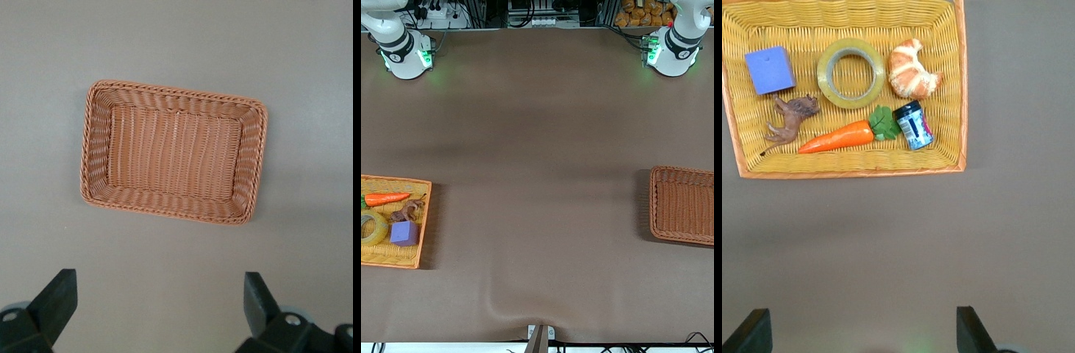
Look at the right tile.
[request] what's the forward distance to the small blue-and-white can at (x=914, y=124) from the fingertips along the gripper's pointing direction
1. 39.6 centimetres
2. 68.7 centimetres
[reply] 1
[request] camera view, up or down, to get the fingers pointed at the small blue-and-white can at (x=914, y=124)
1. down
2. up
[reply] 2
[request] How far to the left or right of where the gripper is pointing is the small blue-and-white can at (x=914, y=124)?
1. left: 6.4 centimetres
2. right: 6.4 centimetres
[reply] 2
